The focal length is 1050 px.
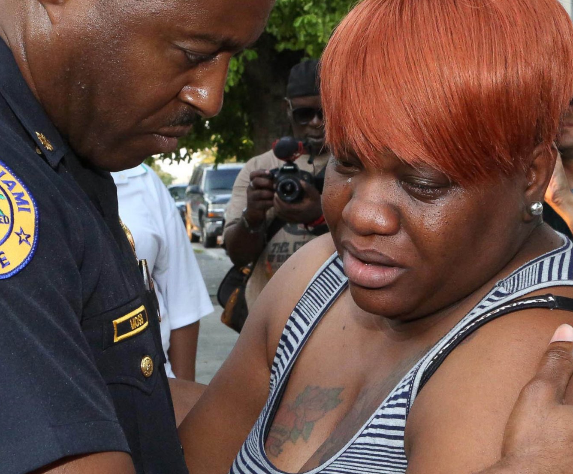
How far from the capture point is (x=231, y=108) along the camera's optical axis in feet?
47.7

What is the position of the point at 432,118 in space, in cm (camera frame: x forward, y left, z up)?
(152, -21, 17)

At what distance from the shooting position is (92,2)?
5.06 ft

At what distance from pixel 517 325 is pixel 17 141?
2.41 ft

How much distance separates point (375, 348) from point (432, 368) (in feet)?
0.94

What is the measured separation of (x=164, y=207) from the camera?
426 centimetres

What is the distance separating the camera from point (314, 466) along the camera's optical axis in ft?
5.44

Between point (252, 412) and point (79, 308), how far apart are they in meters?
0.81

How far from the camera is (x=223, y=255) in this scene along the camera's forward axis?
2102 centimetres

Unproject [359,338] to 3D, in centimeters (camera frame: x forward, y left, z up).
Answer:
(186, -13, -18)

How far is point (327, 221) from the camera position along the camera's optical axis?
1.81m

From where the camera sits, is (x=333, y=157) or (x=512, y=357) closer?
(x=512, y=357)

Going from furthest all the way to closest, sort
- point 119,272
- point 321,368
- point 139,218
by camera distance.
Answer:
point 139,218 → point 321,368 → point 119,272

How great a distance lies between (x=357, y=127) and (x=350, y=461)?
1.65 ft

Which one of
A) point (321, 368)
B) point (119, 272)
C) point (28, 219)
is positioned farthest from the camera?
point (321, 368)

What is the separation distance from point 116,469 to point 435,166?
0.65 meters

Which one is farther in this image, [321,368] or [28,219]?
[321,368]

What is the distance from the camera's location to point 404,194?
1611mm

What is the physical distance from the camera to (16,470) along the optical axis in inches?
46.1

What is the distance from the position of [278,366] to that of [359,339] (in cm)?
19

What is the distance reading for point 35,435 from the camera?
118 cm

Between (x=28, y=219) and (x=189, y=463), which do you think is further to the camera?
(x=189, y=463)

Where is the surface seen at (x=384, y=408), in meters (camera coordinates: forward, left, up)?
(1.57, -0.15, -0.26)
